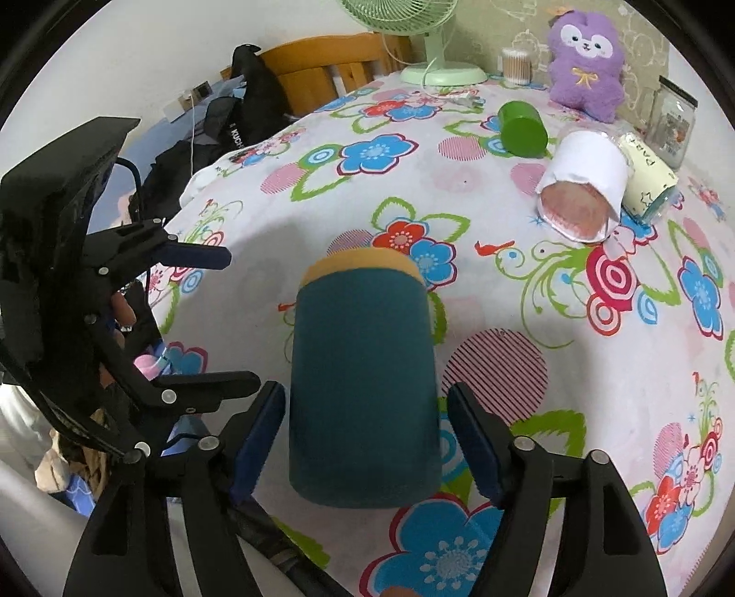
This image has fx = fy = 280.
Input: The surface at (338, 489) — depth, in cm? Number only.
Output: 8.5
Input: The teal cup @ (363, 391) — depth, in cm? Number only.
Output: 9.7
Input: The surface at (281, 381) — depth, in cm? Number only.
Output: 16.7
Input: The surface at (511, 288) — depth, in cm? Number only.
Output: 16.1
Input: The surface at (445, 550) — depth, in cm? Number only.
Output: 10.0
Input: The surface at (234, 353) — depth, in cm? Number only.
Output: 18.4
